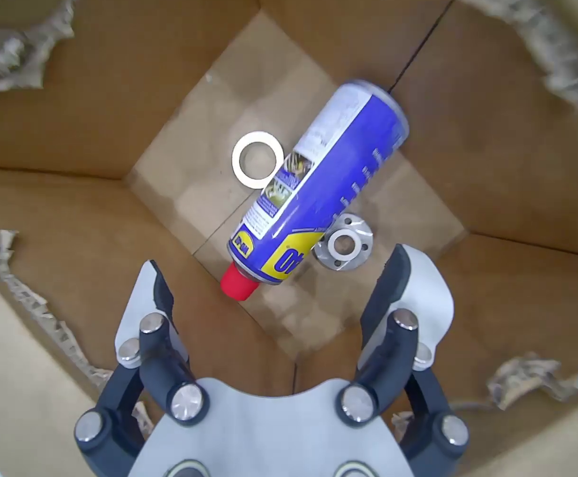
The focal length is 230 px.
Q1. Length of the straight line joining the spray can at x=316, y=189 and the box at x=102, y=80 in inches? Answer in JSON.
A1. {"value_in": 7}

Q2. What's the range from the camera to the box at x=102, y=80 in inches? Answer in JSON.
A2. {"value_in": 6}

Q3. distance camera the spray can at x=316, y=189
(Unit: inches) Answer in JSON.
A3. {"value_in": 6}

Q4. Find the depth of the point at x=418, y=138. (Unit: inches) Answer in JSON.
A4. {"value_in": 7}

